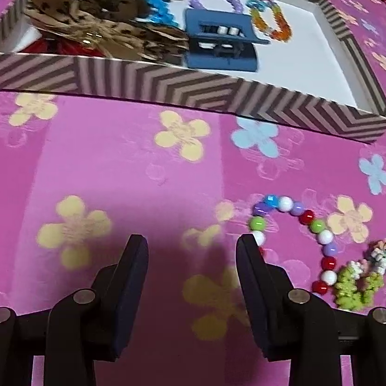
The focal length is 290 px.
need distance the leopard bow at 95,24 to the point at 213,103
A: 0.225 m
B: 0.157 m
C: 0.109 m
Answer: C
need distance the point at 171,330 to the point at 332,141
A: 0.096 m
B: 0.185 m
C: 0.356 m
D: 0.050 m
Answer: B
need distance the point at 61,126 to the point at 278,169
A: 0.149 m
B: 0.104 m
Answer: A
